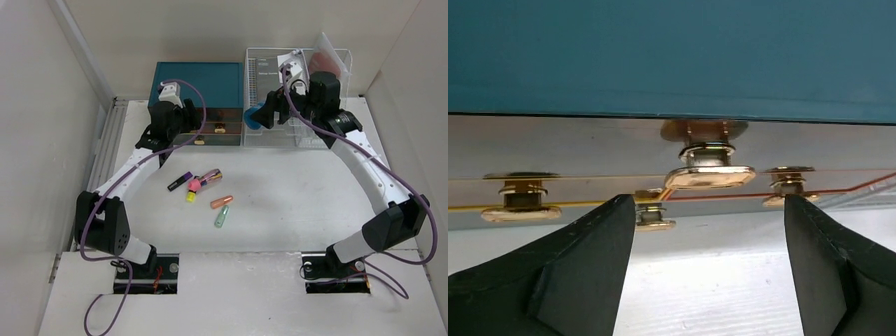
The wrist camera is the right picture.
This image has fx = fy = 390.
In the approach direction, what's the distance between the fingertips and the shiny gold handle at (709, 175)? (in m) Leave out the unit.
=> 0.017
